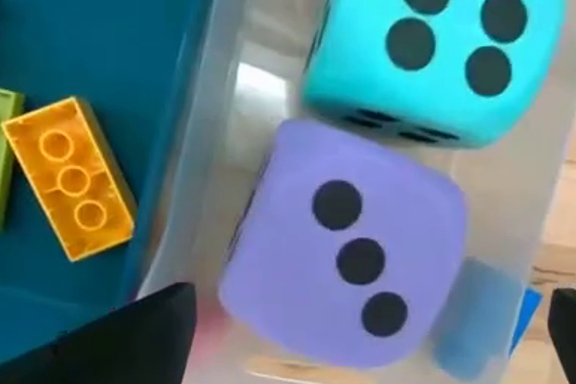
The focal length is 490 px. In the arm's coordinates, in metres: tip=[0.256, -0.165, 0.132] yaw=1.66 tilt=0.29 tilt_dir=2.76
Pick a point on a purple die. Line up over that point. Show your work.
Purple die: pixel (345, 251)
Spot straight below the gripper: (338, 257)
Offset right in the image ≈ 0.002 m
Offset up in the image ≈ 0.002 m
Image right, in the arm's axes = (cos(yaw), sin(yaw)) = (cos(1.66), sin(1.66)) = (-0.089, 0.996)
Image up, in the arm's axes = (-sin(yaw), cos(yaw)) = (-0.996, -0.089)
Move = offset right × image right + offset up × image up = 0.002 × (-0.089, 0.996) + 0.002 × (-0.996, -0.089) = (-0.002, 0.002) m
New position = tip + move = (0.256, -0.165) + (-0.002, 0.002) = (0.254, -0.163) m
Length of the move = √((-0.002)² + 0.002²) = 0.003 m
Lined up already (within 0.02 m)? 0.003 < 0.02, so yes
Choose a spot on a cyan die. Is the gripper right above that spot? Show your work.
Cyan die: pixel (449, 32)
Spot straight below the gripper: (338, 257)
Offset right in the image ≈ 0.036 m
Offset up in the image ≈ 0.075 m
Image right, in the arm's axes = (cos(yaw), sin(yaw)) = (cos(1.66), sin(1.66)) = (-0.089, 0.996)
Image up, in the arm's axes = (-sin(yaw), cos(yaw)) = (-0.996, -0.089)
Move = offset right × image right + offset up × image up = 0.036 × (-0.089, 0.996) + 0.075 × (-0.996, -0.089) = (-0.078, 0.029) m
New position = tip + move = (0.256, -0.165) + (-0.078, 0.029) = (0.178, -0.136) m
Length of the move = √((-0.078)² + 0.029²) = 0.083 m
Lined up (within 0.02 m)? 0.083 ≥ 0.02, so no
